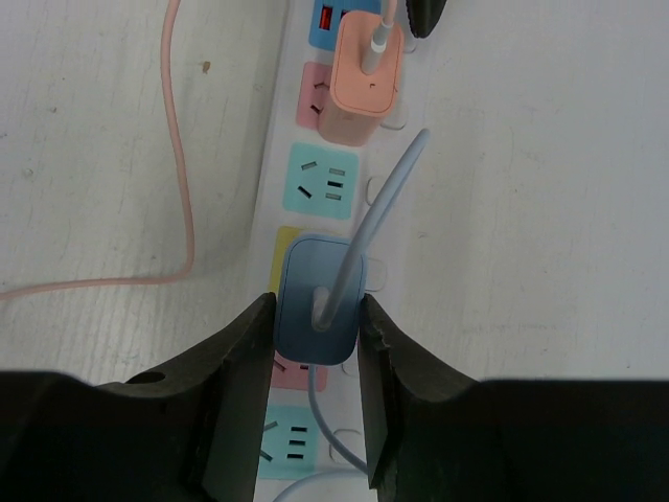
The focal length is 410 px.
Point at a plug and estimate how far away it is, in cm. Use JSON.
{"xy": [361, 99], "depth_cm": 16.3}
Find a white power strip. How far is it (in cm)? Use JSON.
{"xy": [379, 156], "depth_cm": 20.6}
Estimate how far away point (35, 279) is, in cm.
20.1
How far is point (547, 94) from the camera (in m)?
0.261
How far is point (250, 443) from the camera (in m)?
0.103
